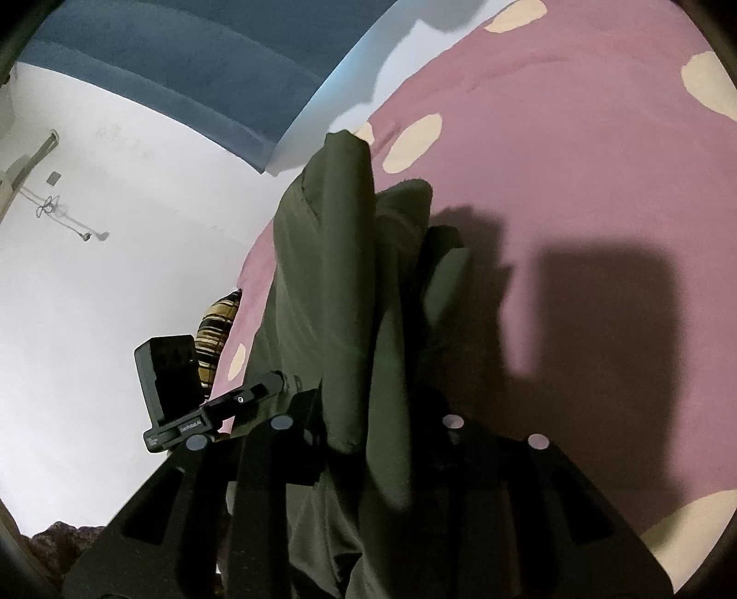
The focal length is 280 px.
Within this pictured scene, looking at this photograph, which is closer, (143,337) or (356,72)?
(356,72)

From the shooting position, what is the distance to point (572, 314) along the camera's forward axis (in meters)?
0.113

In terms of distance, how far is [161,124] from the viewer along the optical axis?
2.365ft

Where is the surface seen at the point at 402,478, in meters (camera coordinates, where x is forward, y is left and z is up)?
(0.068, -0.011, -0.050)

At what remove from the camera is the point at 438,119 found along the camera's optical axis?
287 mm

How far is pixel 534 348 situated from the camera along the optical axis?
0.407ft

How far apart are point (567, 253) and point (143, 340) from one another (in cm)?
144.4

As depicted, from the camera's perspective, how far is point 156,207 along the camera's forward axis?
1.118 meters

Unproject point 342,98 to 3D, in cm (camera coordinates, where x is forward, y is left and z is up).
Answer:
(63.7, 6.0, 54.7)

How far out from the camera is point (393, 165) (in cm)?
34.2

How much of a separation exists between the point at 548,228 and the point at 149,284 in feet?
4.783

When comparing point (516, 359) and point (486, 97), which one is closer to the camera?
point (516, 359)

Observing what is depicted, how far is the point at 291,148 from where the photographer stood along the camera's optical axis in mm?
825

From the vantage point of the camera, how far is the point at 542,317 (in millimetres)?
127

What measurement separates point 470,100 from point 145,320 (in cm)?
141.3

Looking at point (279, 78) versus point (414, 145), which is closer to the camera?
point (414, 145)

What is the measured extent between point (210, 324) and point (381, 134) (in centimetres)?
83.0
